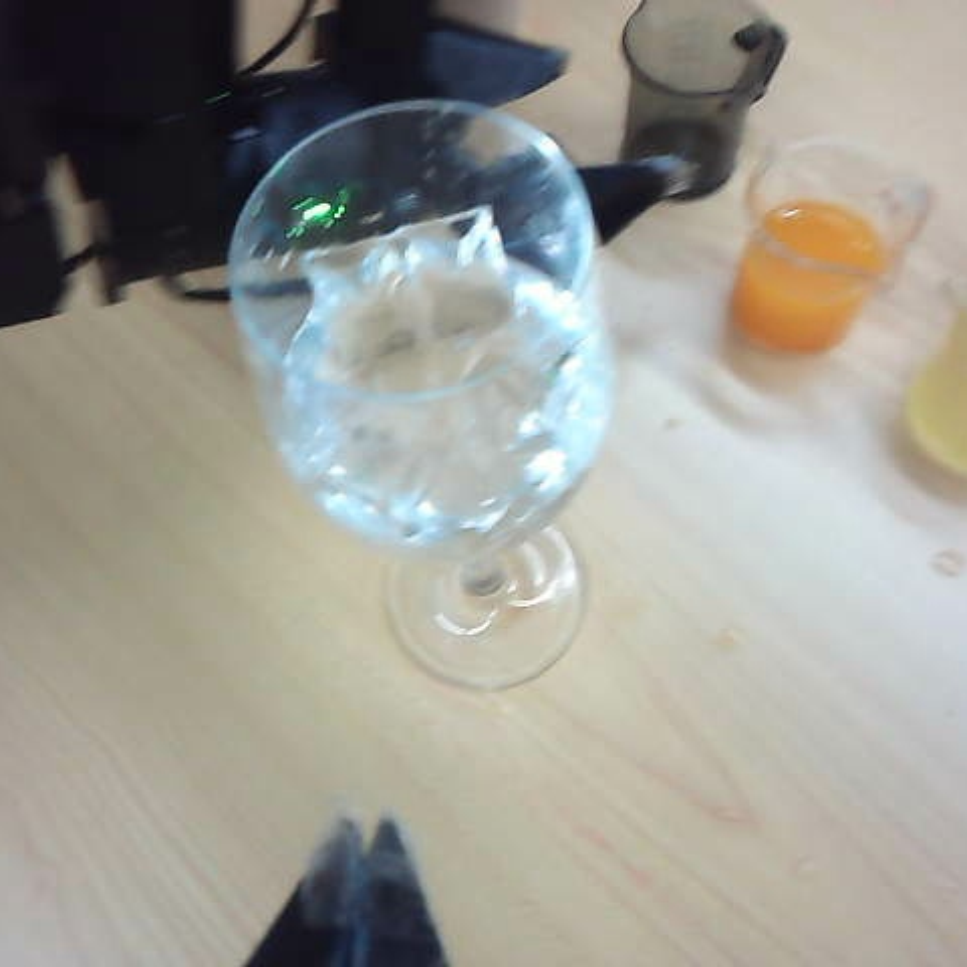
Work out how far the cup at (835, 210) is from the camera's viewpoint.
About 346 mm.
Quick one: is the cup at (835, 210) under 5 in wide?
Yes.
